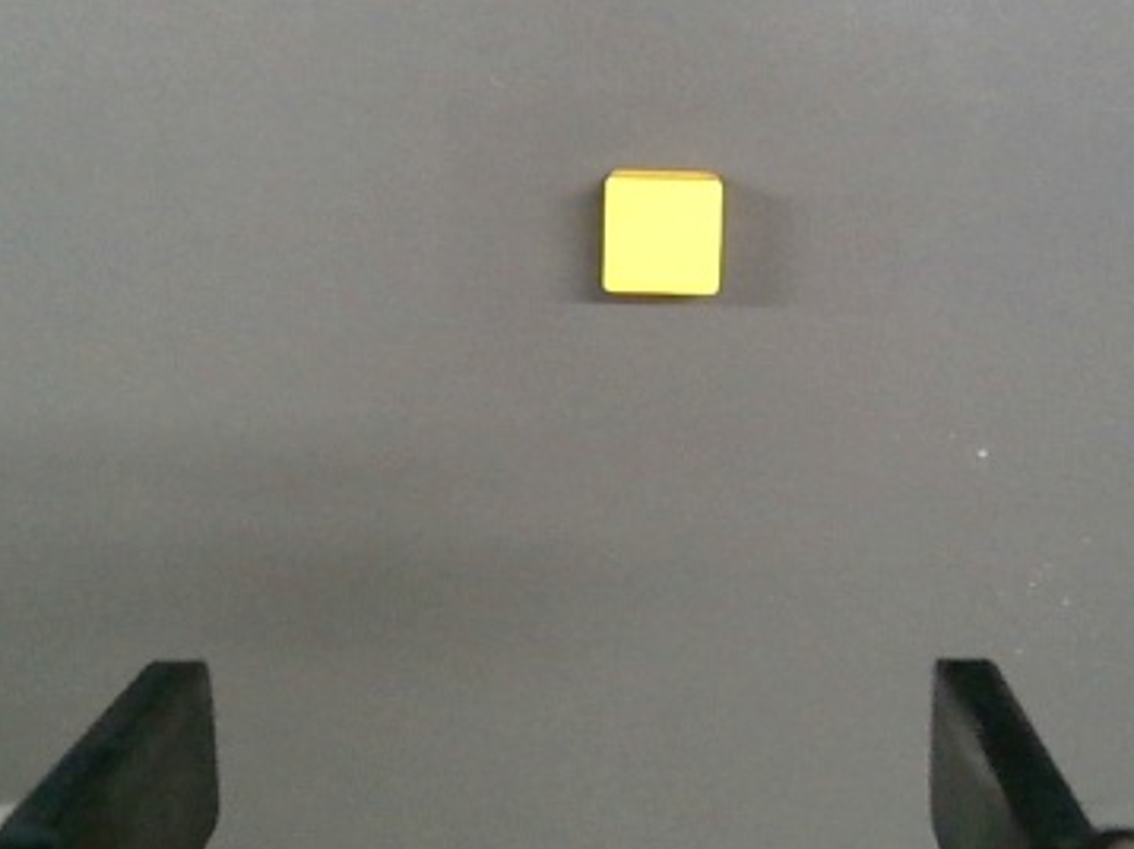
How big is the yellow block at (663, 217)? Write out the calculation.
Real size: about 5.2 cm
Edges: (661, 292), (665, 172)
Apparent size = sqrt((665 - 661)^2 + (292 - 172)^2) = 120 px
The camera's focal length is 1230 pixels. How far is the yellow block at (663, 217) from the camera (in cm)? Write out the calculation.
Depth = focal length * real size / apparent size = 1230 * 5.2 / 120 = 53.3 cm
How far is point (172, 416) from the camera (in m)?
0.600
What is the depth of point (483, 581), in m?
0.608
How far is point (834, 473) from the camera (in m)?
0.596
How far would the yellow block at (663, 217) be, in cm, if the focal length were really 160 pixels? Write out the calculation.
Depth = focal length * real size / apparent size = 160 * 5.2 / 120 = 6.9 cm
